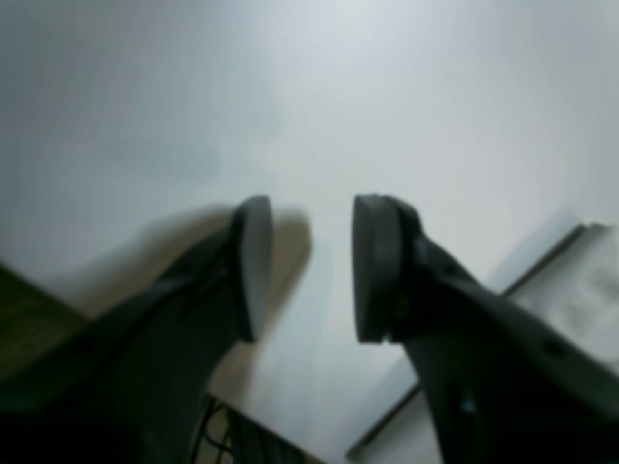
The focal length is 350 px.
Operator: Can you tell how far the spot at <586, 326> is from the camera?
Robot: 19.6 centimetres.
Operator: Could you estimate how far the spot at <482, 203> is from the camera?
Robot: 16.7 centimetres.
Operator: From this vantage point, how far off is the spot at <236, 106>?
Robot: 12.2 centimetres.
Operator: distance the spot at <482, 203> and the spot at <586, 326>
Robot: 10.7 centimetres.
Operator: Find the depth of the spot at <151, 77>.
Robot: 11.2 centimetres.
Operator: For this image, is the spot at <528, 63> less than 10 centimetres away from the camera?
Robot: No.
